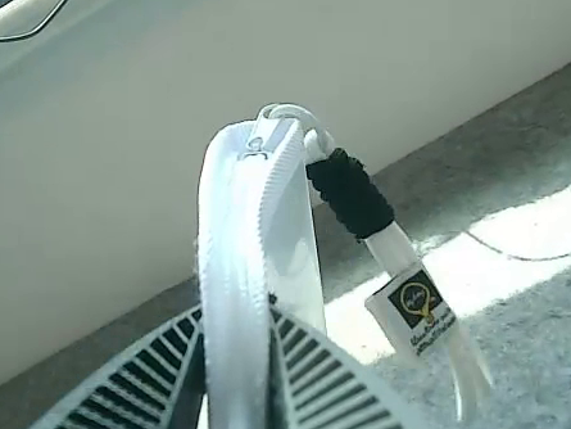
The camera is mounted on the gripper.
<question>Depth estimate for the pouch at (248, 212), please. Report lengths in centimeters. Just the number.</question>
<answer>12.4</answer>
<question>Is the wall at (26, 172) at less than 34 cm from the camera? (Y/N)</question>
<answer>N</answer>
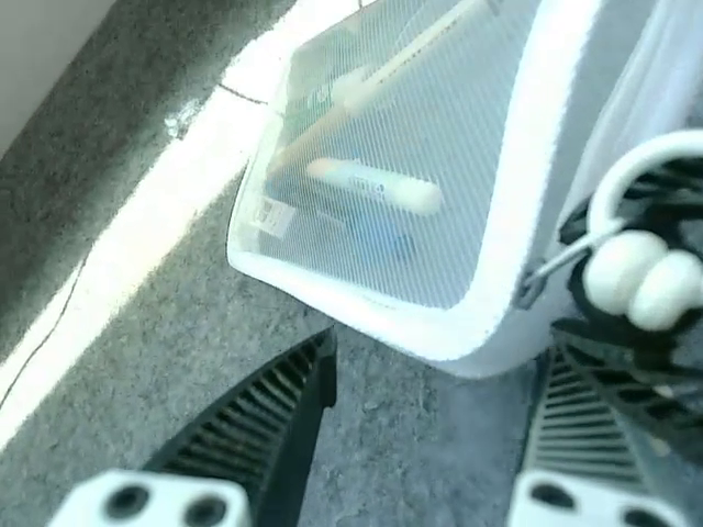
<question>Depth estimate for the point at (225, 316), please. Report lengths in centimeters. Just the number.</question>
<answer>27.8</answer>
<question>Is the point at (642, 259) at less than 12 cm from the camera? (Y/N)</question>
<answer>Y</answer>
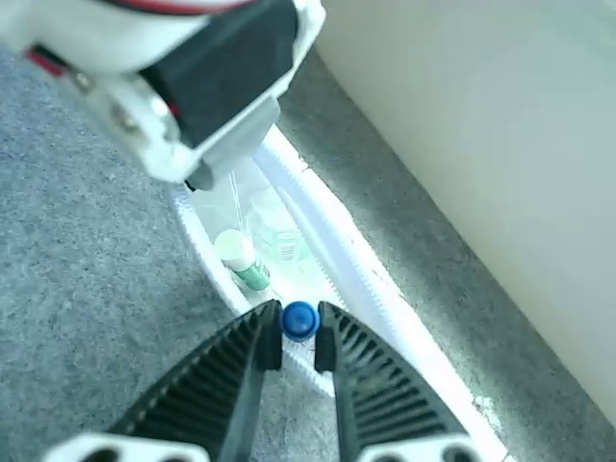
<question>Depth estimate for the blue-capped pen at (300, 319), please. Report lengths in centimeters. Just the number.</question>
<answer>12.7</answer>
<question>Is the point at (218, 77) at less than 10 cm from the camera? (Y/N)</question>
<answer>Y</answer>
